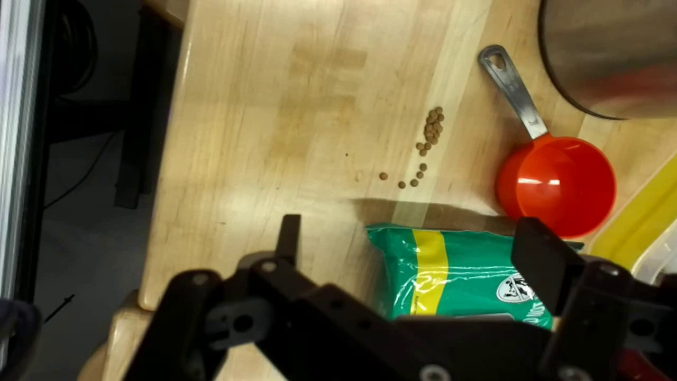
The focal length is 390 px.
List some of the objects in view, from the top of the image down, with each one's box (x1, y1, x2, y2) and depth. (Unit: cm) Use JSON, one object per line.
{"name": "metal pot", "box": [539, 0, 677, 119], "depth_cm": 25.2}
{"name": "red measuring cup", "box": [478, 45, 616, 238], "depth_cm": 30.0}
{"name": "green packet", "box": [366, 224, 553, 329], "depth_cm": 26.9}

